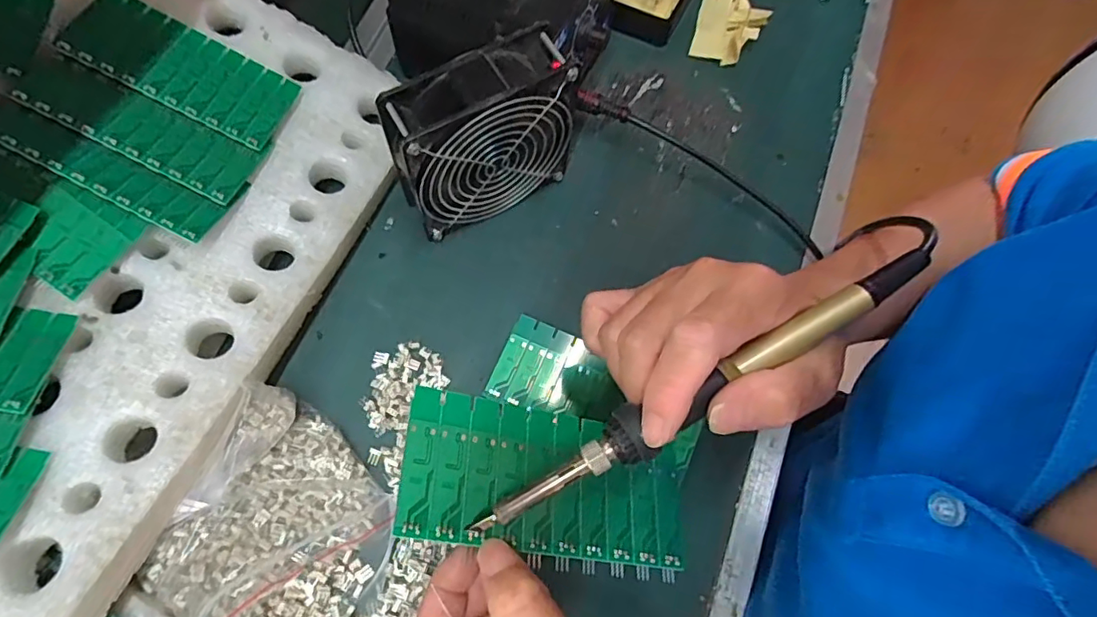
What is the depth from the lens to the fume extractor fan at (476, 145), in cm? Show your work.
Opposite edges: (389, 149), (577, 70)
Physical size across the view ≈ 13.9 cm
Size in pixels = √((577 - 389)² + (149 - 70)²) = 204 px
Focal length ≈ 560 px
Depth = focal length × physical size / size in pixels = 560 × 13.9 / 204 = 38.2 cm
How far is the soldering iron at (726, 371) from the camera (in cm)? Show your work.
Opposite edges: (480, 537), (921, 218)
Physical size across the view ≈ 22.4 cm
Size in pixels = √((921 - 480)² + (537 - 218)²) = 544 px
Depth = focal length × physical size / size in pixels = 560 × 22.4 / 544 = 23.1 cm
